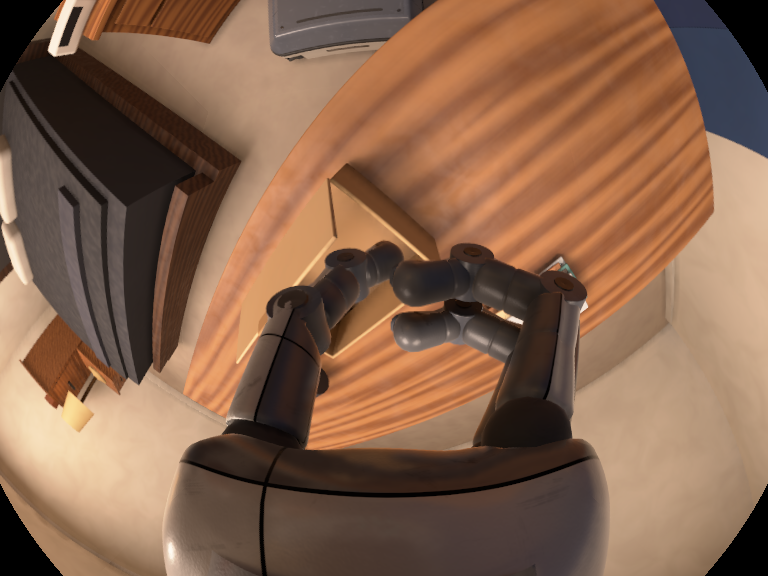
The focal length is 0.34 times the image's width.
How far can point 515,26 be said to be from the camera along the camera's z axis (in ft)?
0.443

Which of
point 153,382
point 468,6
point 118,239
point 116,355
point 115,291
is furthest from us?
point 153,382

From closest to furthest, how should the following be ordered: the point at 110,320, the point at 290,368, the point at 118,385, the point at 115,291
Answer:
the point at 290,368 → the point at 115,291 → the point at 110,320 → the point at 118,385

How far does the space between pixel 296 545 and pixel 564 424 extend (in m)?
0.046

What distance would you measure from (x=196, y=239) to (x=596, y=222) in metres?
1.347

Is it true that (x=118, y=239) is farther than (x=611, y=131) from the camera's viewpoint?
Yes

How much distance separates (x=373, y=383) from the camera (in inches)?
18.64

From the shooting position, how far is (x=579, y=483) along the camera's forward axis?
0.021 m

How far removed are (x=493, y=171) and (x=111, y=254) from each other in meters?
1.110

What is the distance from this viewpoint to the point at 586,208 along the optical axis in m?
0.246

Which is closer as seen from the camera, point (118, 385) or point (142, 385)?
point (118, 385)

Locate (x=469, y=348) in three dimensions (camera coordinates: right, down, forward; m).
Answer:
(0.140, 0.099, 0.403)

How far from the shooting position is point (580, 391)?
199.6 centimetres

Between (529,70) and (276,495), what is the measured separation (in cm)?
32.1

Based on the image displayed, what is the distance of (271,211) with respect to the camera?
0.273 meters

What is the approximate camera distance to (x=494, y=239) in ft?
0.932

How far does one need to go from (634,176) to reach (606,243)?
107 mm

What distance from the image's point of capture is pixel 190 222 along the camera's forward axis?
0.786 meters

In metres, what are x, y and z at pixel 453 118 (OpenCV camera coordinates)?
(0.067, -0.163, 0.207)

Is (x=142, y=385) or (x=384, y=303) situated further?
(x=142, y=385)

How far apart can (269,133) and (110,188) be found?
65.2 cm

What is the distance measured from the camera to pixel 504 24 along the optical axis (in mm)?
136

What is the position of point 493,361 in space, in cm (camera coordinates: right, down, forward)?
(19.6, 13.2, 42.4)
